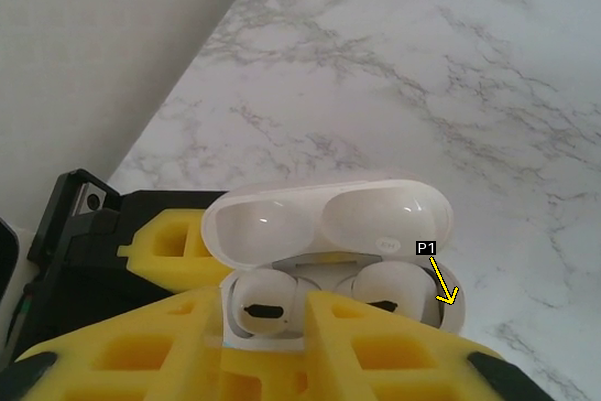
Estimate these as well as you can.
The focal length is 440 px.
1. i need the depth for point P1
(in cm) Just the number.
9.4
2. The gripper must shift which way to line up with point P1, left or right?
right
